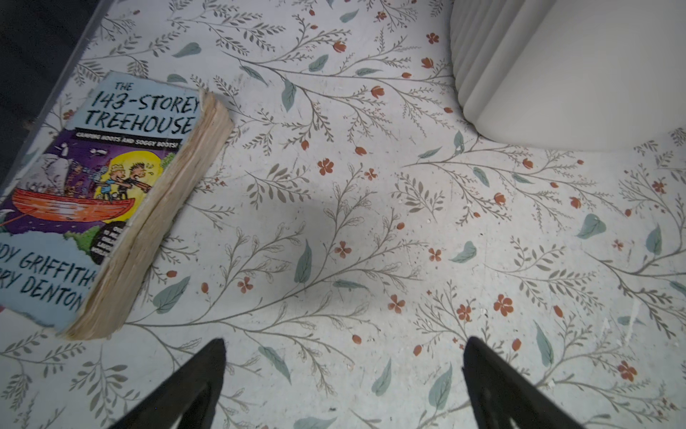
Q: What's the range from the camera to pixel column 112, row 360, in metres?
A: The depth is 0.184 metres.
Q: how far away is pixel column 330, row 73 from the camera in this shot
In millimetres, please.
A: That's 275 millimetres.
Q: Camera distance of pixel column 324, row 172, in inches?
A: Around 9.4 inches.
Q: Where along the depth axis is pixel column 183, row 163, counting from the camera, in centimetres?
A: 19.7 centimetres or so.
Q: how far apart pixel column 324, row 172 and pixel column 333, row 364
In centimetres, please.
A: They're about 15.8 centimetres apart.
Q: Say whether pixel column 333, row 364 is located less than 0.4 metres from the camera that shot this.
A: Yes
